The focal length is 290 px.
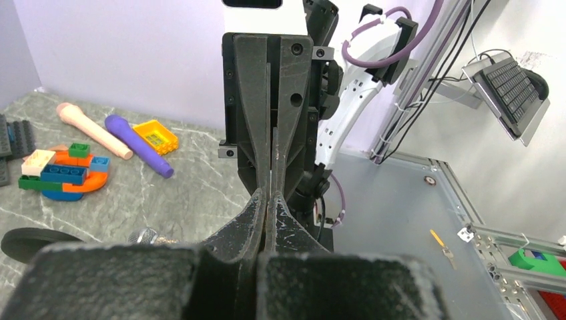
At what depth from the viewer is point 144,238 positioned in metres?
0.480

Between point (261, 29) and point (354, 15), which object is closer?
point (261, 29)

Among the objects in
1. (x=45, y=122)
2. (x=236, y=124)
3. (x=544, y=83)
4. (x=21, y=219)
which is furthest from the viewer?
(x=544, y=83)

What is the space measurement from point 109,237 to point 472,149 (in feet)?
3.855

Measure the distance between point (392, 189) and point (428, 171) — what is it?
0.206m

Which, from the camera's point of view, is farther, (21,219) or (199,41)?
(199,41)

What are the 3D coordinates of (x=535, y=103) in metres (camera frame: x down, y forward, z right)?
(-0.141, 0.689, 0.613)

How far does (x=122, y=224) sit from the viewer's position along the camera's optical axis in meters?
0.542

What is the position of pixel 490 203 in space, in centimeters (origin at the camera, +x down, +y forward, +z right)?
(17.9, 122.2, 89.1)

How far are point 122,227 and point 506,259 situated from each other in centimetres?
88.5

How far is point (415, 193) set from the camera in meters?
0.824

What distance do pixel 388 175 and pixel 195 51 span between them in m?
0.644

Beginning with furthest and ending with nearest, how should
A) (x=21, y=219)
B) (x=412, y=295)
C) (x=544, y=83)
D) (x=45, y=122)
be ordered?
(x=544, y=83) > (x=45, y=122) > (x=21, y=219) > (x=412, y=295)

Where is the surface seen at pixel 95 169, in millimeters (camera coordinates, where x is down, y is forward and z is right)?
(15, 579, -378)

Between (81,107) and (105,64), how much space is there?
0.135 m

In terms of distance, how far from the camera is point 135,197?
597mm

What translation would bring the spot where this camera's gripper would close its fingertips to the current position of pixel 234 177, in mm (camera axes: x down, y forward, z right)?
(20, 560, -111)

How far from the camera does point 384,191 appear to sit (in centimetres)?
79.4

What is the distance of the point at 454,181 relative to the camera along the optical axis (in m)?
0.923

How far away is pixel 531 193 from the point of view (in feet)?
3.894

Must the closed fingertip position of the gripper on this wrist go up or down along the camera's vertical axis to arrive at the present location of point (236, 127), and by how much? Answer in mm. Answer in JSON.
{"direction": "up", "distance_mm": 42}

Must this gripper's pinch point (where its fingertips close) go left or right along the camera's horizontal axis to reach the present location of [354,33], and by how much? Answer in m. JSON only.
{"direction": "right", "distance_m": 0.107}

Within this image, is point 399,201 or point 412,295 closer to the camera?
point 412,295

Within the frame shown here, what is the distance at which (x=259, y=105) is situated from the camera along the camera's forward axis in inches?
7.11

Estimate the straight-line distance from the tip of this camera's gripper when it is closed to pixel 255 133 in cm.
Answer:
4.4

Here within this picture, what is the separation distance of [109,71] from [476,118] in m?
1.174

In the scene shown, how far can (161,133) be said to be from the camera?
2.413 feet
